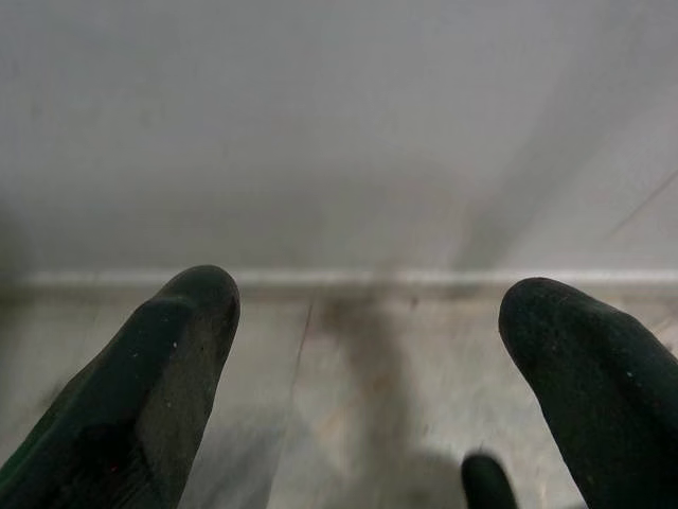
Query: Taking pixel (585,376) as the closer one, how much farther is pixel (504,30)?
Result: About 23.7 centimeters.
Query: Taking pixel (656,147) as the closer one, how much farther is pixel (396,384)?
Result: About 27.4 centimeters.
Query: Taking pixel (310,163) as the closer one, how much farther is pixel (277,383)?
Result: About 24.7 centimeters.
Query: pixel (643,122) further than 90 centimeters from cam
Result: No.
